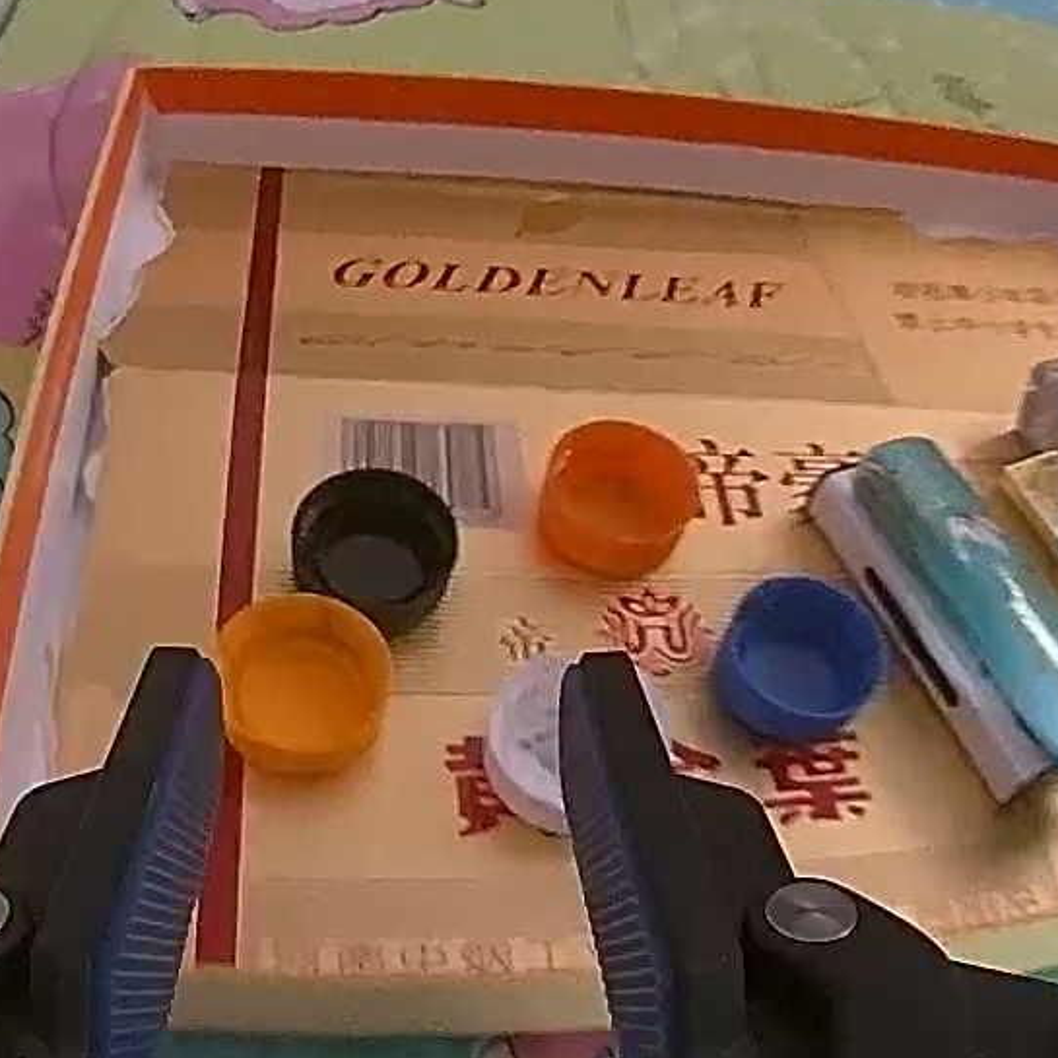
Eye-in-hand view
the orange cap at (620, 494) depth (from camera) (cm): 23.7
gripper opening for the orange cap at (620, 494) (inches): 1.2
